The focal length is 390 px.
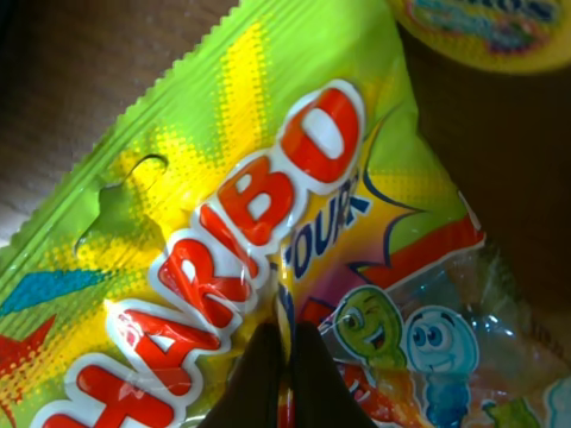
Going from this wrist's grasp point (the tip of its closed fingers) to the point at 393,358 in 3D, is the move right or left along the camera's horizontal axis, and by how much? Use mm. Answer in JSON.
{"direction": "right", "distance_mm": 30}

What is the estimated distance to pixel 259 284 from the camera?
3.64 inches

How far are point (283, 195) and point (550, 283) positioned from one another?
0.290 ft

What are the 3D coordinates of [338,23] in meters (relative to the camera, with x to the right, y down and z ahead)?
(0.013, -0.047, 0.095)

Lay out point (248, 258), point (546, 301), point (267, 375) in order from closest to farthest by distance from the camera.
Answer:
point (267, 375), point (248, 258), point (546, 301)

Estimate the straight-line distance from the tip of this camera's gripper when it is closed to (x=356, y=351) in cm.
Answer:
2.0

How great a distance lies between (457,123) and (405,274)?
0.04 m

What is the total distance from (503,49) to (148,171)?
0.323ft

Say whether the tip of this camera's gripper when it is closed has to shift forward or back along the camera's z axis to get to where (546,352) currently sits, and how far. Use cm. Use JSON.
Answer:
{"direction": "forward", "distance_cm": 1.8}

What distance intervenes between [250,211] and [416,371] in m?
0.06

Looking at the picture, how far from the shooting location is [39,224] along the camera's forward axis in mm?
97

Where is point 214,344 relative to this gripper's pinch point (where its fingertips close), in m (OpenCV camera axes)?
(-0.016, -0.002, 0.001)

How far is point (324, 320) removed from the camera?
9.6 centimetres

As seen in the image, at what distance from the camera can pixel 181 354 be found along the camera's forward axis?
97 mm

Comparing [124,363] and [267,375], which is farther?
[124,363]

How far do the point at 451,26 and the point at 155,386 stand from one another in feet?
0.40

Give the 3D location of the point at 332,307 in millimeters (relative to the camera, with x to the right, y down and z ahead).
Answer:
(12, 23, 96)

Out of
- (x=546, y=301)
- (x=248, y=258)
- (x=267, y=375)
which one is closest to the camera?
(x=267, y=375)

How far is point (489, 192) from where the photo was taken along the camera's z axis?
0.11 metres

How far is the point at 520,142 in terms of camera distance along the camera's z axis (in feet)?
0.36

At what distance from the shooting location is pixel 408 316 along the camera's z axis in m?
0.10

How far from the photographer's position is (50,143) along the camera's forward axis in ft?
0.32

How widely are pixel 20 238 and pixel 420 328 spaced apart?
106 millimetres

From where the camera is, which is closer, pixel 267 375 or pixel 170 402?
pixel 267 375

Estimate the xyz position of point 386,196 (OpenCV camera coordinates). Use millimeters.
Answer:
(25, -4, 98)

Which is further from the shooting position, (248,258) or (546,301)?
(546,301)

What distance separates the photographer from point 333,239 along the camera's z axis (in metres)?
0.10
